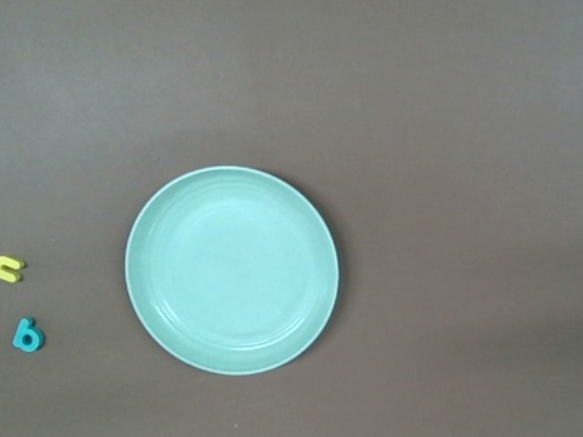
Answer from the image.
how wide would u say the blue plate is
Answer in cm. About 19.8 cm
